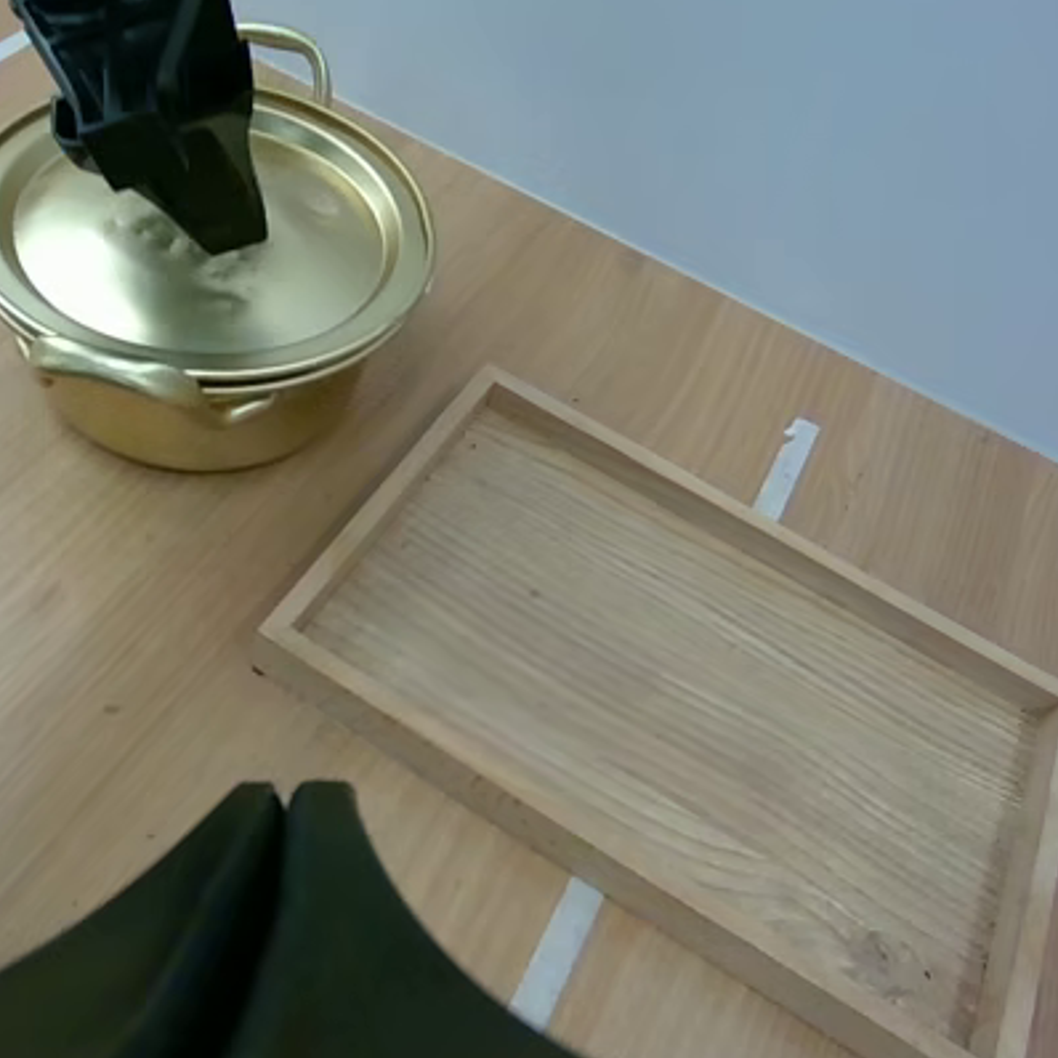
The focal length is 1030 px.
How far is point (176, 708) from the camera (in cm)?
34.5
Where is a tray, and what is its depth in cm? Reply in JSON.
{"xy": [681, 671], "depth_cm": 37.6}
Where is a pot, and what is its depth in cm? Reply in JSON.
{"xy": [176, 389], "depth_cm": 31.4}
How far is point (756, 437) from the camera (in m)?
0.466
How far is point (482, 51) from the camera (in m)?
0.504
